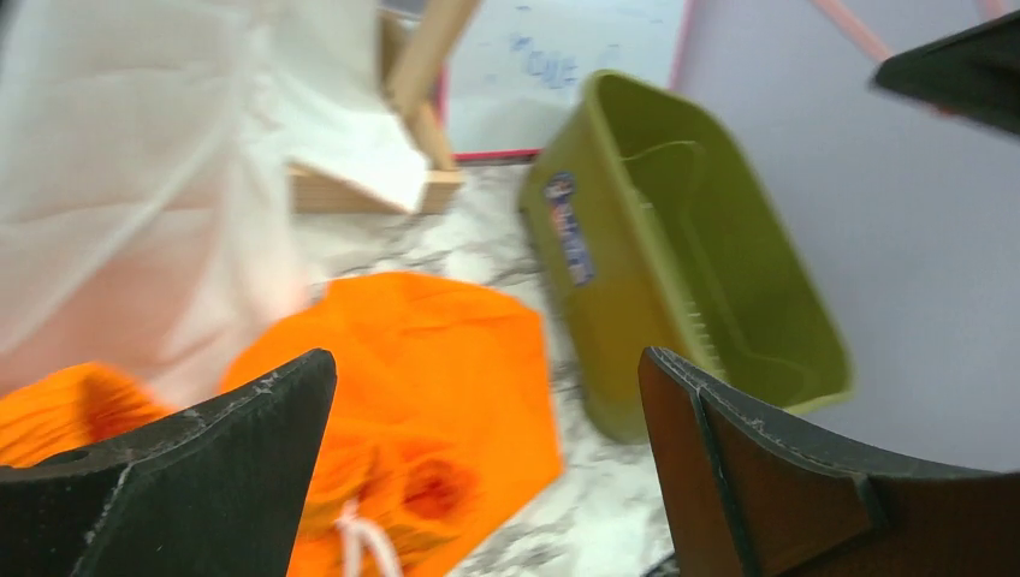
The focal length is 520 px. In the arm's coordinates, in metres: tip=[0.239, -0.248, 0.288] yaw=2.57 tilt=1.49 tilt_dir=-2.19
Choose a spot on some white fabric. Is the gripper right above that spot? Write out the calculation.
White fabric: at (154, 273)
Going straight down, the gripper lands at: (335, 478)
Gap right in the picture ≈ -0.103 m
Gap up in the picture ≈ 0.077 m
Picture right, in the arm's axes = (cos(yaw), sin(yaw)) = (cos(2.57), sin(2.57)) = (-0.841, 0.541)
Picture up, in the arm's axes = (-sin(yaw), cos(yaw)) = (-0.541, -0.841)
Move = gap right * picture right + gap up * picture up = -0.103 * (-0.841, 0.541) + 0.077 * (-0.541, -0.841) = (0.045, -0.120) m
New position = tip + move = (0.239, -0.248) + (0.045, -0.120) = (0.284, -0.368) m
Length of the move = sqrt(0.045^2 + (-0.120)^2) = 0.128 m
Lined up (within 0.02 m)? 0.128 >= 0.02, so no
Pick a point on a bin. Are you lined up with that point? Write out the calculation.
Bin: at (639, 279)
Going straight down, the gripper lands at: (335, 478)
Gap right in the picture ≈ 0.220 m
Gap up in the picture ≈ 0.195 m
Picture right, in the arm's axes = (cos(yaw), sin(yaw)) = (cos(2.57), sin(2.57)) = (-0.841, 0.541)
Picture up, in the arm's axes = (-sin(yaw), cos(yaw)) = (-0.541, -0.841)
Move = gap right * picture right + gap up * picture up = 0.220 * (-0.841, 0.541) + 0.195 * (-0.541, -0.841) = (-0.291, -0.045) m
New position = tip + move = (0.239, -0.248) + (-0.291, -0.045) = (-0.052, -0.293) m
Length of the move = sqrt((-0.291)^2 + (-0.045)^2) = 0.294 m
Lined up (within 0.02 m)? 0.294 >= 0.02, so no
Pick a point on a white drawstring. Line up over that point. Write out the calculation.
White drawstring: at (362, 534)
Going straight down, the gripper lands at: (335, 478)
Gap right in the picture ≈ 0.017 m
Gap up in the picture ≈ -0.023 m
Picture right, in the arm's axes = (cos(yaw), sin(yaw)) = (cos(2.57), sin(2.57)) = (-0.841, 0.541)
Picture up, in the arm's axes = (-sin(yaw), cos(yaw)) = (-0.541, -0.841)
Move = gap right * picture right + gap up * picture up = 0.017 * (-0.841, 0.541) + (-0.023) * (-0.541, -0.841) = (-0.002, 0.029) m
New position = tip + move = (0.239, -0.248) + (-0.002, 0.029) = (0.237, -0.219) m
Length of the move = sqrt((-0.002)^2 + 0.029^2) = 0.029 m
Already lined up (within 0.02 m)? 0.029 >= 0.02, so no
